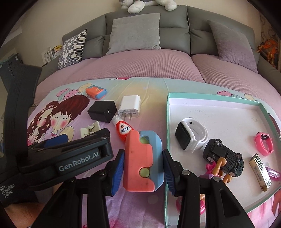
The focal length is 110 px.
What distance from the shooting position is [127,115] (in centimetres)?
21.7

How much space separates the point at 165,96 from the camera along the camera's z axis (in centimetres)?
24.9

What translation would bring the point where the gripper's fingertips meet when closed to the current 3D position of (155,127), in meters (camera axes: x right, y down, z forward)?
(0.023, -0.030, 0.069)

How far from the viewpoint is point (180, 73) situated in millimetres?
360

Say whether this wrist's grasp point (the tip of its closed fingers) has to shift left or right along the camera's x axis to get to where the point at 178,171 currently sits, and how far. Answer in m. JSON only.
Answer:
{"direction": "right", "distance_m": 0.028}

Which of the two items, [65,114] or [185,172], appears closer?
[185,172]

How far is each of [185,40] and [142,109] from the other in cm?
81.8

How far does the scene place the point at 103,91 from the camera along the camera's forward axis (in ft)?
0.92

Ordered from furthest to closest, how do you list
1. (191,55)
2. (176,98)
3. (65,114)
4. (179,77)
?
(191,55) > (179,77) > (65,114) > (176,98)

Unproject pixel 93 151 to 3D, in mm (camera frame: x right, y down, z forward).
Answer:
(-39, 22, 77)

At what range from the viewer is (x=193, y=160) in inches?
5.69

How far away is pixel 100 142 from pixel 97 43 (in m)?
1.14

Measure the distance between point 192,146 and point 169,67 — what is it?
0.36 metres

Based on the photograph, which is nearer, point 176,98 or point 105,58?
point 176,98

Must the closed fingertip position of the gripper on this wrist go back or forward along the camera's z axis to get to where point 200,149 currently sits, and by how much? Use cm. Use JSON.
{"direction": "forward", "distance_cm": 2.4}

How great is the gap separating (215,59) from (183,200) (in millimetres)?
758

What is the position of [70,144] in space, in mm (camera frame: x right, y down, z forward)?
(-60, 18, 76)

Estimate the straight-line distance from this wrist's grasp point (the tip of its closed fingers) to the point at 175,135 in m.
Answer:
0.07

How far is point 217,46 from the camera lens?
0.47 meters

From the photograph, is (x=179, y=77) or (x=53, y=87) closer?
(x=179, y=77)

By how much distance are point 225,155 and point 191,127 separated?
0.271 ft

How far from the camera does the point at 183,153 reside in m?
0.15

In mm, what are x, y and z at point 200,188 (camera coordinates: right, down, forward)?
(44, 49, 63)

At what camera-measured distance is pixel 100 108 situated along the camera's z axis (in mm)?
208

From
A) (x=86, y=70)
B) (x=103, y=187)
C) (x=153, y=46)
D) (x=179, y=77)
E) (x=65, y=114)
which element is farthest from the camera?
(x=153, y=46)

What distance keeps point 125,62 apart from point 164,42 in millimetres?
441

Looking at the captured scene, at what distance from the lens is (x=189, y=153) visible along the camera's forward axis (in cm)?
15.3
